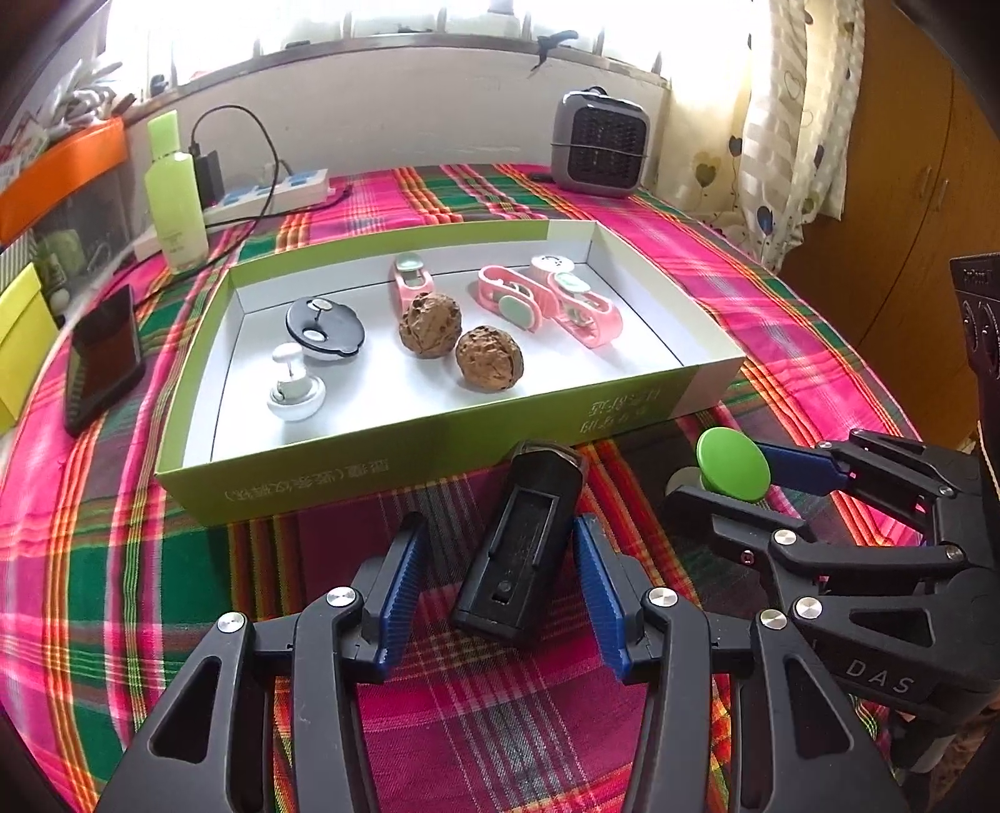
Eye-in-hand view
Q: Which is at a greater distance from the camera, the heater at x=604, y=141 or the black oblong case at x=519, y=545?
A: heater
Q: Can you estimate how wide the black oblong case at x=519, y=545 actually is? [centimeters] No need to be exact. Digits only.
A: 2
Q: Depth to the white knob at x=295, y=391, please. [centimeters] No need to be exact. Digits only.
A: 14
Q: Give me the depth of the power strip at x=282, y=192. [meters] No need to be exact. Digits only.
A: 0.31
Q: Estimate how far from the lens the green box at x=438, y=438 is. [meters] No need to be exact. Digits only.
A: 0.12
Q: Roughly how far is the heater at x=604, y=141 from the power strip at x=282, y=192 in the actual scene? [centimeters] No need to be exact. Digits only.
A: 36
